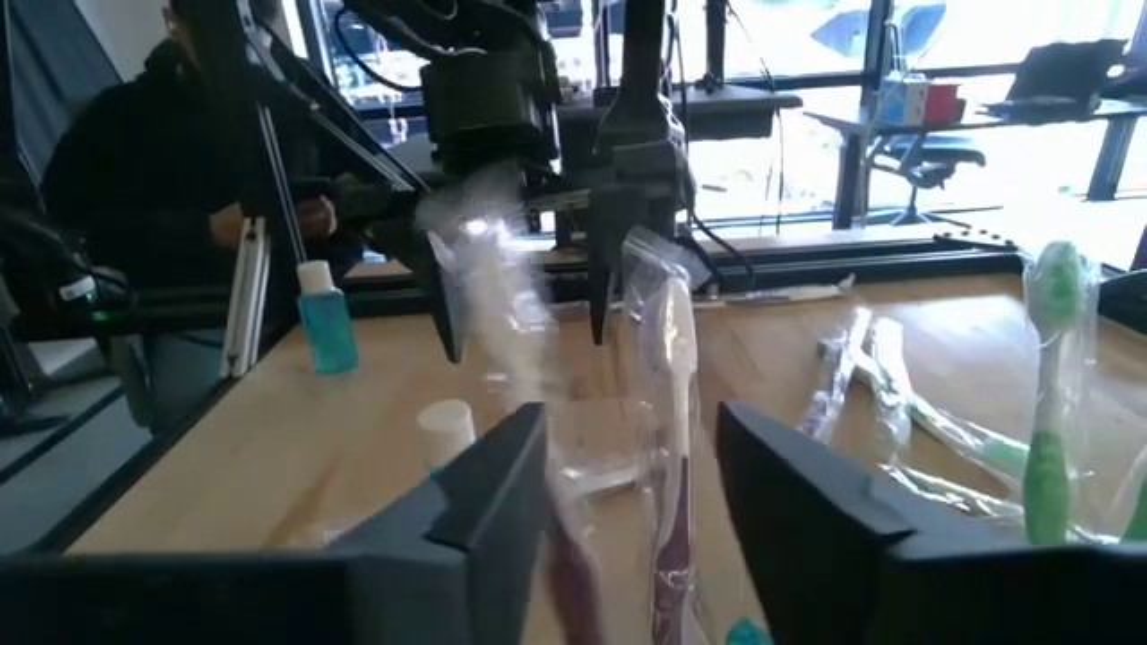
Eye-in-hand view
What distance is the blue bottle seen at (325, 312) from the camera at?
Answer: 448 millimetres
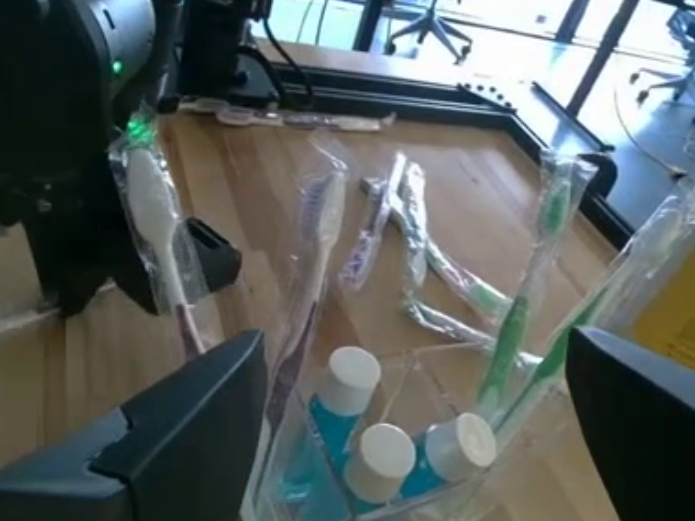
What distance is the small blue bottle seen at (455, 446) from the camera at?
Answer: 238 millimetres
